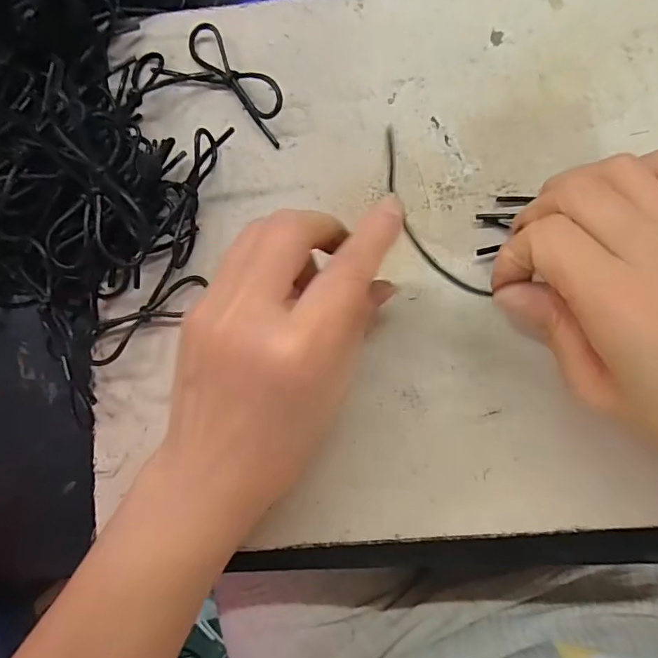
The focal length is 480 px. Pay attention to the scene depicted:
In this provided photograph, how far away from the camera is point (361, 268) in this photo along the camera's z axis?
0.177 m

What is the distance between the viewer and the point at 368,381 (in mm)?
243

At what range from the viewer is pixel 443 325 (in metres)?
0.242

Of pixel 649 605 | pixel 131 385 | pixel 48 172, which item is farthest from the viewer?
pixel 649 605

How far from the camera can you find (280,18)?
26.4 cm

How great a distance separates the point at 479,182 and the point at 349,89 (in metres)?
0.087

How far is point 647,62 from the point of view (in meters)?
0.242

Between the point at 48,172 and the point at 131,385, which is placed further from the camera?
the point at 131,385

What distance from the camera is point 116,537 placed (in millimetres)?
193

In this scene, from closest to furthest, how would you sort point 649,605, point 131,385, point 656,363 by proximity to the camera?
1. point 656,363
2. point 131,385
3. point 649,605

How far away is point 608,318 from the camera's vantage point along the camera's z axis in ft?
0.521

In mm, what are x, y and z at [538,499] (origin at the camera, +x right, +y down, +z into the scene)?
(102, 83, 232)

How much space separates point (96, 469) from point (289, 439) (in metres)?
0.134

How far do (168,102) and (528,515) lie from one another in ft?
0.952

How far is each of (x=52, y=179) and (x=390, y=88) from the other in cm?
17.9

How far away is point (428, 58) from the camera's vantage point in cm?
25.4

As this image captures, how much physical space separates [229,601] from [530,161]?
0.368m

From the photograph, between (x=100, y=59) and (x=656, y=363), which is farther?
(x=100, y=59)

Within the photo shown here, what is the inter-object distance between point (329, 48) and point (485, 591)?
370mm

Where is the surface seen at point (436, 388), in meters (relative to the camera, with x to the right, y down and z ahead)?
(0.055, 0.030, 0.241)

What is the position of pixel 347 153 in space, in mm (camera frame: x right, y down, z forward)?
(10, -94, 254)

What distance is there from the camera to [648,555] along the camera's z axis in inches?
10.50

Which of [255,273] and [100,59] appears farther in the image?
[100,59]
